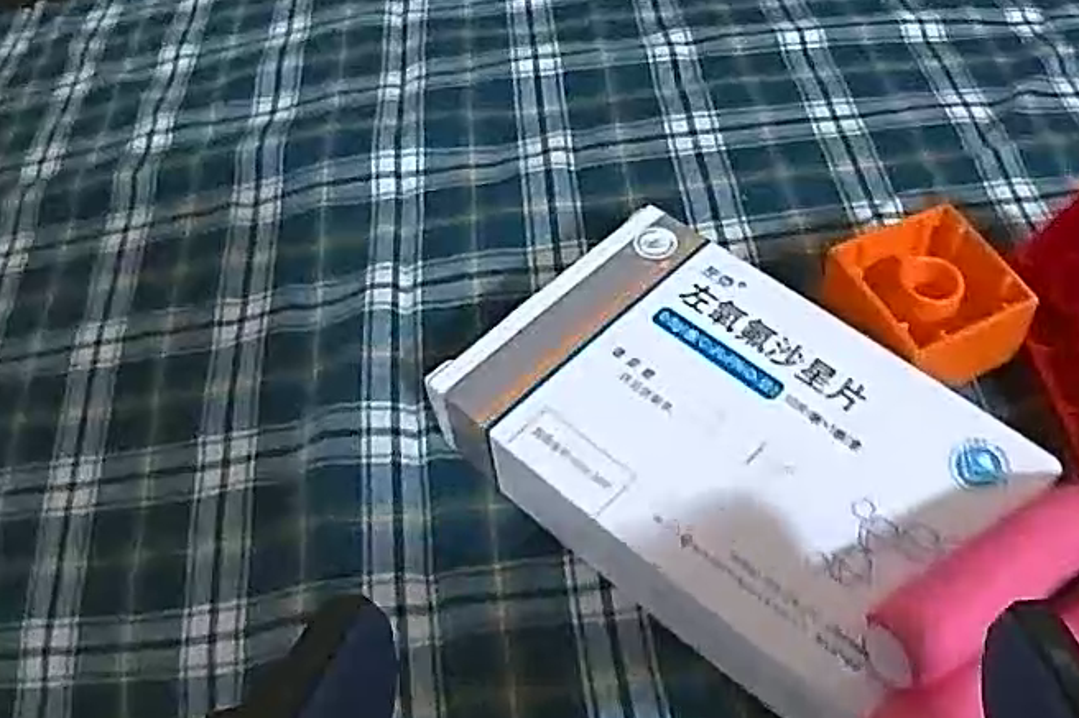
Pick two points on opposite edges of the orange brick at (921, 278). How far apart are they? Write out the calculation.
Actual span ≈ 4.2 cm
Endpoints: (853, 235), (1024, 344)
Span in the image = √((1024 − 853)² + (344 − 235)²) = 203 px
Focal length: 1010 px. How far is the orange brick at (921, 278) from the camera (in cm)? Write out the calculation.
Distance from the camera = focal length × actual span / span in the image = 1010 × 4.2 / 203 = 20.9 cm
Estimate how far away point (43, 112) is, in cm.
27.1
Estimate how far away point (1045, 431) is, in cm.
20.0
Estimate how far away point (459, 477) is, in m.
0.19
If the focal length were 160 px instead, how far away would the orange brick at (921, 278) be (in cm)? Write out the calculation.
Distance from the camera = focal length × actual span / span in the image = 160 × 4.2 / 203 = 3.3 cm
